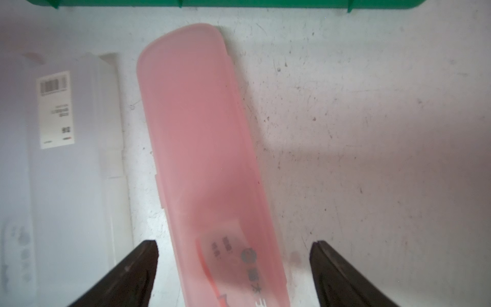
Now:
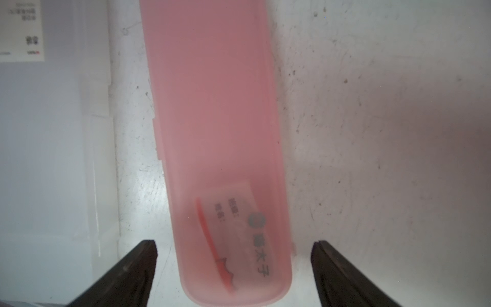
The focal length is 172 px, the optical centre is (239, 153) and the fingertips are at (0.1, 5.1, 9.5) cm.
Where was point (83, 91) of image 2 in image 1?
[101, 160]
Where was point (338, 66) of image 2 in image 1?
[305, 108]
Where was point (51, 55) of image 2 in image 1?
[79, 138]
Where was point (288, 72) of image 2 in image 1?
[263, 118]
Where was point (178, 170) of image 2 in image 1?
[179, 214]
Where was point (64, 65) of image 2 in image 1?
[87, 144]
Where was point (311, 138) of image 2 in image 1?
[292, 172]
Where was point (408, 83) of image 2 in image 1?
[371, 112]
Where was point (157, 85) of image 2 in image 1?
[157, 147]
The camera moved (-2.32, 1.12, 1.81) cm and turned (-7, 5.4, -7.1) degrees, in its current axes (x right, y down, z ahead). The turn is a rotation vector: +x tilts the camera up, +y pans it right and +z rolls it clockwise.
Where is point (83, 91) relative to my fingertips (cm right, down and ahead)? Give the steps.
Match in image 1: (101, 160)
Lens distortion: small, but non-square pixels can throw off triangulation
Depth by eye ≈ 10.9 cm
Right of the camera ≈ -9.9 cm
Down from the camera ≈ -3.7 cm
From the fingertips = (right, down, depth) - fingertips = (-9.9, -3.7, 10.9) - (0.1, 5.1, 9.5) = (-10.0, -8.8, 1.4) cm
Between the fingers? no
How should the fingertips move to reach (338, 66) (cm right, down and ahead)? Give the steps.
Match in image 1: (305, 108)
Lens distortion: small
With the camera's turn undone = (305, 108) rotated by (7, -5.4, 7.1) degrees = (295, 94)
Parallax in x = 295 - 338 = -43 px
Pixels from centre = 295 - 239 = 56 px
Depth = (focal length · move right - pixels from centre · move ahead) / parallax = (172 · (-2.32) - 56 · 1.81) / (-43) = (-399.04 - 101.36) / (-43) = -500.4 / (-43) = 11.6 cm
Right of the camera ≈ 6.7 cm
Down from the camera ≈ -5.5 cm
From the fingertips = (right, down, depth) - fingertips = (6.7, -5.5, 11.6) - (0.1, 5.1, 9.5) = (6.6, -10.6, 2.1) cm
Between the fingers? no
